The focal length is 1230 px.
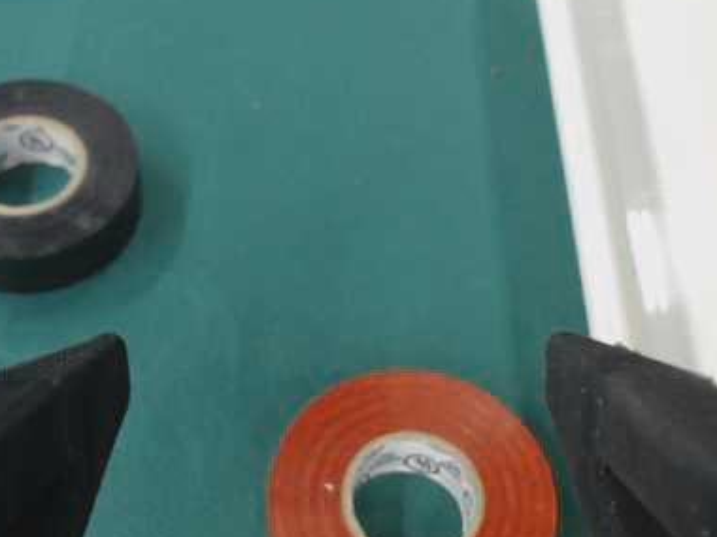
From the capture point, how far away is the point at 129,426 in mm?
331

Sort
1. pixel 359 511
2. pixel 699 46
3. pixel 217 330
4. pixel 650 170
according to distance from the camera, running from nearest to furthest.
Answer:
1. pixel 359 511
2. pixel 217 330
3. pixel 650 170
4. pixel 699 46

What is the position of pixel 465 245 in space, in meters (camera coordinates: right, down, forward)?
(0.032, -0.007, 0.370)

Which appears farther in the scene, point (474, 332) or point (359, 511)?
point (474, 332)

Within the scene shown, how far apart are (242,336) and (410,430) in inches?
2.43

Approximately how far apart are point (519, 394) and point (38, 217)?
0.472 feet

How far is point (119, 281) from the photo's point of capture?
357 millimetres

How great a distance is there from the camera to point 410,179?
0.38 meters

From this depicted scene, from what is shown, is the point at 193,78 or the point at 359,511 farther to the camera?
the point at 193,78

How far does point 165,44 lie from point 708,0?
0.19 m

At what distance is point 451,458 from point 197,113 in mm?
147

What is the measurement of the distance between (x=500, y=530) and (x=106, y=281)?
0.14m

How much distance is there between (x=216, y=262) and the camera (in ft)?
1.19

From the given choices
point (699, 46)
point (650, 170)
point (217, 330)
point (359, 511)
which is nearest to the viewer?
point (359, 511)

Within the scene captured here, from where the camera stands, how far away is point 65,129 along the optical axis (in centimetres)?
36.4

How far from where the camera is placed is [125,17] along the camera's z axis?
16.31 inches

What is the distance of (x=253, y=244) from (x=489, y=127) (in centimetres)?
8.8

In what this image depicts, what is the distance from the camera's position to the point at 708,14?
1.409 ft

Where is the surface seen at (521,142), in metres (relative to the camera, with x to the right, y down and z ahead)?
(0.052, -0.040, 0.394)

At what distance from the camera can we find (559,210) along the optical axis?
380 millimetres

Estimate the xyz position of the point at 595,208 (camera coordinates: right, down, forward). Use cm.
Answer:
(6.3, -1.6, 32.8)

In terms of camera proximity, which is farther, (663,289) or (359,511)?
(663,289)

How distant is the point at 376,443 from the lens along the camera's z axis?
0.31 metres
